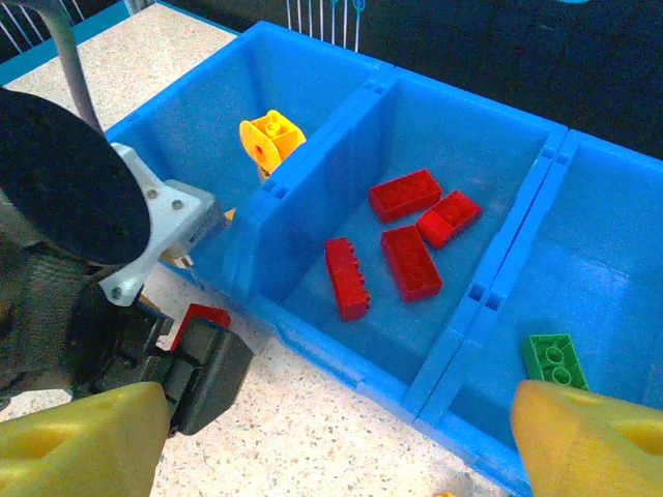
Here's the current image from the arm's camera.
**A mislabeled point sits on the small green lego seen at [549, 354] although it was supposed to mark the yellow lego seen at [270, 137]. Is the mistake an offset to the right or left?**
right

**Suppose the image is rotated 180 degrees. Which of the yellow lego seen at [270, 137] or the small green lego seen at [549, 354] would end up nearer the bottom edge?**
the yellow lego

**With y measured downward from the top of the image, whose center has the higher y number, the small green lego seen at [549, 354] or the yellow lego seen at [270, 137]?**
the small green lego

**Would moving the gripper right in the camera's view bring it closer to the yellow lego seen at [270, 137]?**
no

